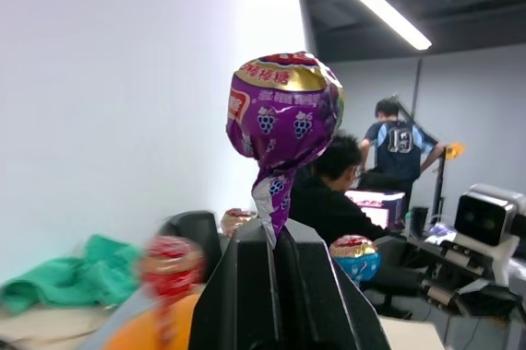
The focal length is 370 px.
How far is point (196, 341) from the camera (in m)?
0.061
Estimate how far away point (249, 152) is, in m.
0.087
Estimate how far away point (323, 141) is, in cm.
8.3
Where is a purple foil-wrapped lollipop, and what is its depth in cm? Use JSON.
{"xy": [286, 96], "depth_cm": 8.0}
